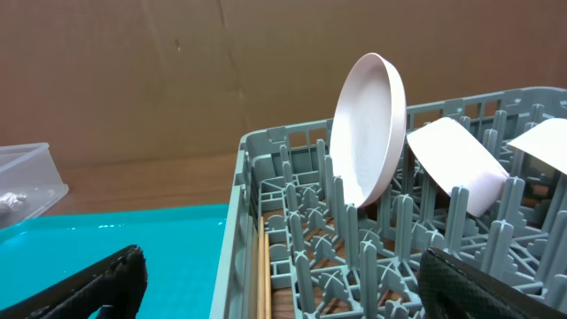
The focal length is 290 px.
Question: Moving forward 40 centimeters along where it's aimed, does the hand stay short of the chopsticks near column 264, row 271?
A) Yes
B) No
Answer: B

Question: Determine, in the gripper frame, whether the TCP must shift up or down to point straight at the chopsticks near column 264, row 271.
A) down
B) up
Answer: A

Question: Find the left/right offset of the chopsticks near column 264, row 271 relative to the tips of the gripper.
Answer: Left by 1.8 centimeters.

